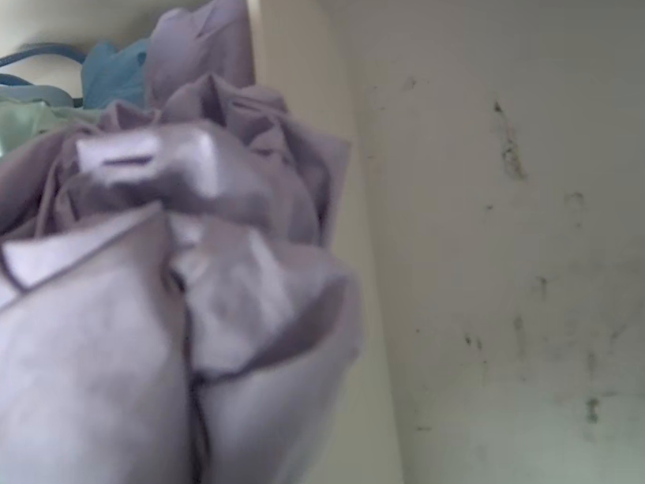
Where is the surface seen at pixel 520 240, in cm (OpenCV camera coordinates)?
(4.7, -0.2, 15.9)

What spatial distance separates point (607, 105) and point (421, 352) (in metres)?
0.074

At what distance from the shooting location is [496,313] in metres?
0.161

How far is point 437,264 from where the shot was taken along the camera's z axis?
0.548 feet

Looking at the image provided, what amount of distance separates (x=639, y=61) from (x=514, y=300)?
61mm

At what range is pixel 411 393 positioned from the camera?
6.66 inches

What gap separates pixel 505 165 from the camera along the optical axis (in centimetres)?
16.1

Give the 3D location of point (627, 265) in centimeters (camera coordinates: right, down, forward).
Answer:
(6.6, 0.4, 15.1)

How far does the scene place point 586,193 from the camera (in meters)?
0.154

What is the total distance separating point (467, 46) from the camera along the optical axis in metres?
0.165

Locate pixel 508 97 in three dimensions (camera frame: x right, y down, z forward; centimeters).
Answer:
(4.7, -3.7, 16.1)

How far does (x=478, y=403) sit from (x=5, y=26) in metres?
0.193

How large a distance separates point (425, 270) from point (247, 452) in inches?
4.18

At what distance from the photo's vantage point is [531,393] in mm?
158

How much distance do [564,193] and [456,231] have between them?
2.6 centimetres

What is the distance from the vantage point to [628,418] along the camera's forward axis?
0.150m

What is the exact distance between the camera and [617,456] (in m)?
0.151
